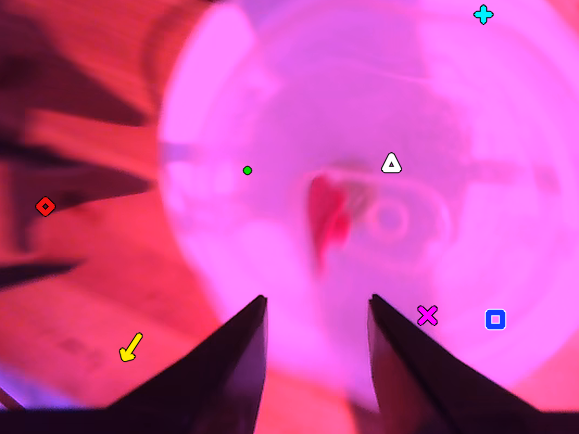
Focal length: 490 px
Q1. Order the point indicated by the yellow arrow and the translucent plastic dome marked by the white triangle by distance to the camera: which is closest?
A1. translucent plastic dome marked by the white triangle

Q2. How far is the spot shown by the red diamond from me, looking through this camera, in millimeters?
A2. 301

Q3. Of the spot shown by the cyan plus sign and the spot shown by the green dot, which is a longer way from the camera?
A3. spot shown by the green dot

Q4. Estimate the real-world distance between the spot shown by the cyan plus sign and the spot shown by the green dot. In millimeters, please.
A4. 125

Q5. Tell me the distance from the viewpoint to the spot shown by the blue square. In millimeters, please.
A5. 222

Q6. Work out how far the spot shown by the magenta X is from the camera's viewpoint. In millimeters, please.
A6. 233

